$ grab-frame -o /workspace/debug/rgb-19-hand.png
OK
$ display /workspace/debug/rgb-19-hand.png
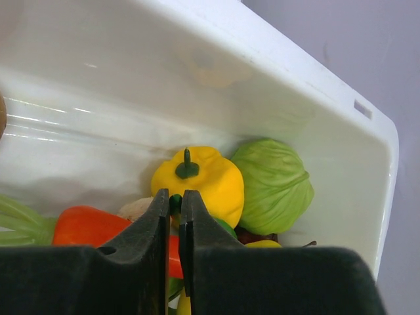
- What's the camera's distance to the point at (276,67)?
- roughly 142 mm
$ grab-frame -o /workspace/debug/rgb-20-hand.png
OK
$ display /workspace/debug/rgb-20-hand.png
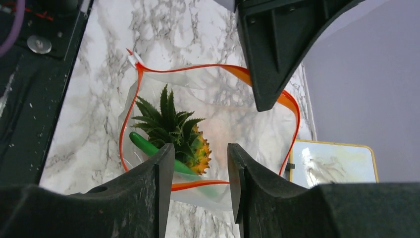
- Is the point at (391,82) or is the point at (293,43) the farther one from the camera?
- the point at (391,82)
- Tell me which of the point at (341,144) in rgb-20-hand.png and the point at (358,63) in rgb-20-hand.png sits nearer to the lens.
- the point at (341,144) in rgb-20-hand.png
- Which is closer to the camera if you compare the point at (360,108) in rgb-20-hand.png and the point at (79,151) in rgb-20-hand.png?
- the point at (79,151) in rgb-20-hand.png
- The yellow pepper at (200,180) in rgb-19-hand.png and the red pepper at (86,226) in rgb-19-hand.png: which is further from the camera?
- the yellow pepper
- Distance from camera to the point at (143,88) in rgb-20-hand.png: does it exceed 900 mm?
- nope
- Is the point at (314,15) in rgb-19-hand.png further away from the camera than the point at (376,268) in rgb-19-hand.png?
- yep
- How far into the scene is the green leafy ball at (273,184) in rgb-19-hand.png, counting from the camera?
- roughly 272 mm
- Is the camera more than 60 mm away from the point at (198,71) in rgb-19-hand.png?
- yep
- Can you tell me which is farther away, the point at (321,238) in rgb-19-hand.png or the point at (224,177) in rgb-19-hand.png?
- the point at (321,238) in rgb-19-hand.png
